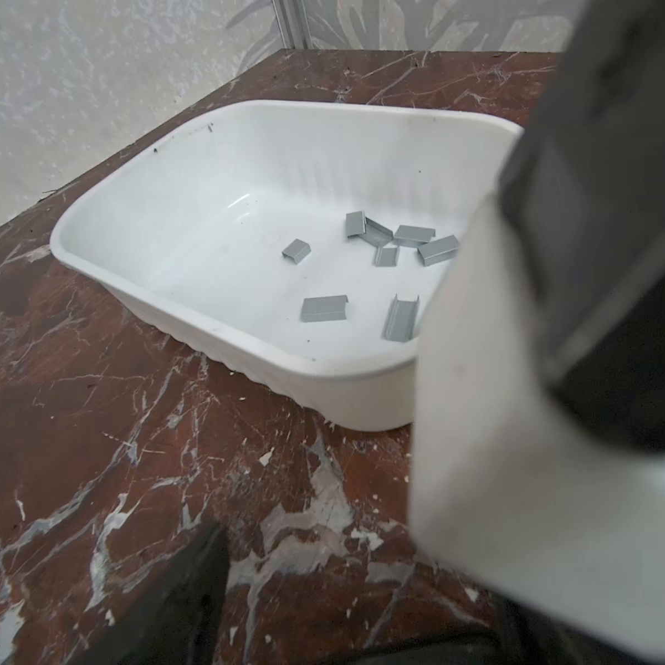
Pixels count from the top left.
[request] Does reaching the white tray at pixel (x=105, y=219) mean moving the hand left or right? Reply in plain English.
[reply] The white tray at pixel (x=105, y=219) lies to the gripper's left.
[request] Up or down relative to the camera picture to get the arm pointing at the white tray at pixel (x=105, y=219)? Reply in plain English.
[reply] In the camera picture, the jaws need to travel toward the white tray at pixel (x=105, y=219) by going up.
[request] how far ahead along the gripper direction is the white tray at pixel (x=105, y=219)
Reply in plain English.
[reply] Depth-wise, along the approach, the white tray at pixel (x=105, y=219) lies in front of the fingers by 6.9 inches.
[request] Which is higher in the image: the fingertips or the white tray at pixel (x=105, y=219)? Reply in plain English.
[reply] In the image, the white tray at pixel (x=105, y=219) appears higher than the fingertips.
